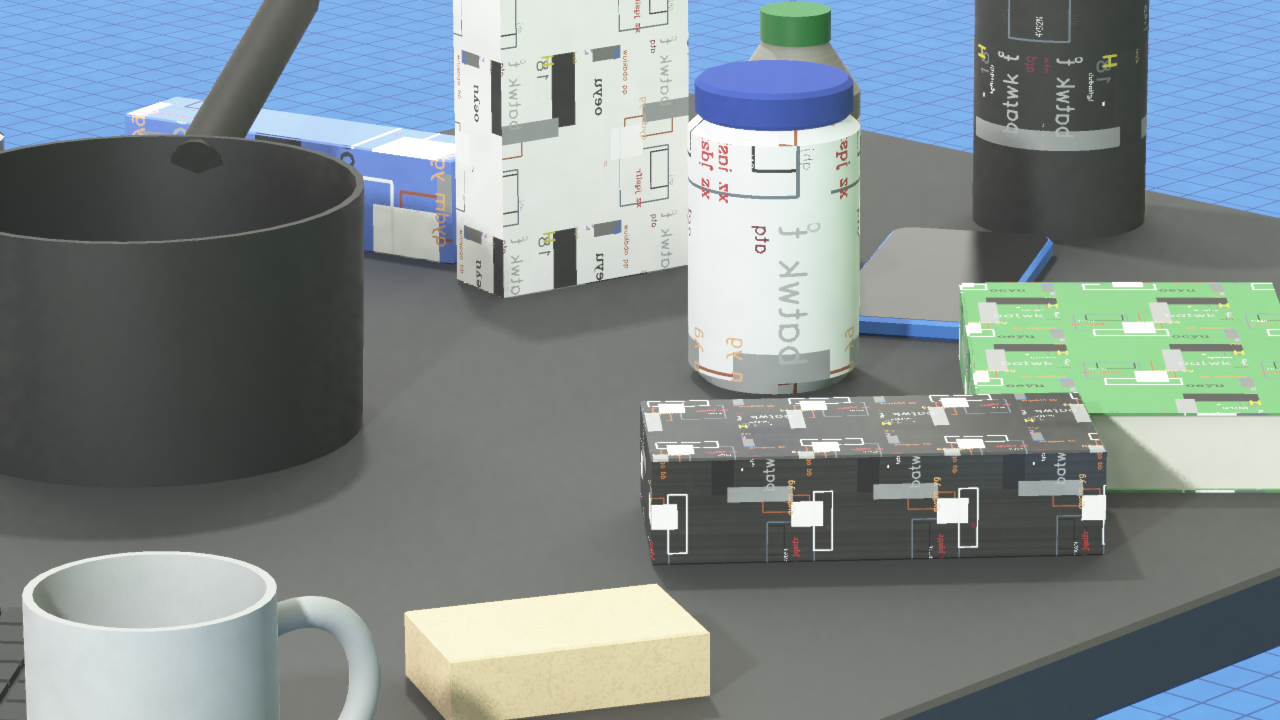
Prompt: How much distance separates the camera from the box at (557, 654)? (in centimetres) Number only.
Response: 181

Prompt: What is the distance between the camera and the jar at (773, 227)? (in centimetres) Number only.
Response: 215

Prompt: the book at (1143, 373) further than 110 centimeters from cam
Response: yes

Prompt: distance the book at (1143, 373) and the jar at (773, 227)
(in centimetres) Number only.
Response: 16

